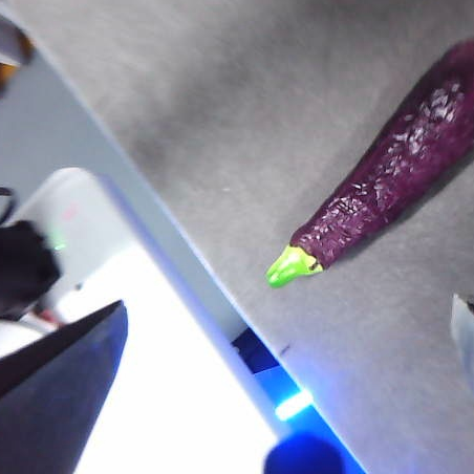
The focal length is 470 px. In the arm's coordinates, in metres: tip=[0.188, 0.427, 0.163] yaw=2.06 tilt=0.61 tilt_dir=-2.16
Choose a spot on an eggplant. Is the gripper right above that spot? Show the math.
Eggplant: at (405, 154)
Going straight down, the gripper lands at: (373, 305)
Error right in the image ≈ 0.022 m
Error up in the image ≈ 0.077 m
Image right, in the arm's axes = (cos(yaw), sin(yaw)) = (cos(2.06), sin(2.06)) = (-0.470, 0.883)
Image up, in the arm's axes = (-sin(yaw), cos(yaw)) = (-0.883, -0.470)
Move = error right × image right + error up × image up = 0.022 × (-0.470, 0.883) + 0.077 × (-0.883, -0.470) = (-0.078, -0.017) m
Target = tip + move = (0.188, 0.427) + (-0.078, -0.017) = (0.110, 0.410) m
Length of the move = √((-0.078)² + (-0.017)²) = 0.080 m
Lined up (within 0.02 m)? 0.080 ≥ 0.02, so no
